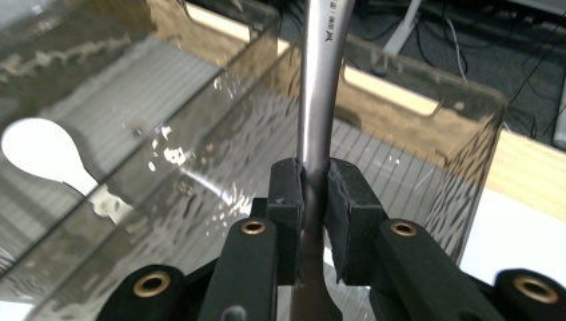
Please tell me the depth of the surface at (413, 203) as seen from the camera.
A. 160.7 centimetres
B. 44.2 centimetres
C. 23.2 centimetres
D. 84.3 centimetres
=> C
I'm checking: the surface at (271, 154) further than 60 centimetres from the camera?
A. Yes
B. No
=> B
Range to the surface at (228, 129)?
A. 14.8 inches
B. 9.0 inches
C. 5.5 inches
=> B
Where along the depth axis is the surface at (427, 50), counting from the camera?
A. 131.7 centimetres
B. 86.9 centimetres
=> A
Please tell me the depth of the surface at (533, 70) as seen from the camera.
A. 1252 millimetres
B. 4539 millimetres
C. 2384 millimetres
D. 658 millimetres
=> A
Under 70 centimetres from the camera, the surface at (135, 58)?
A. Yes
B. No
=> A
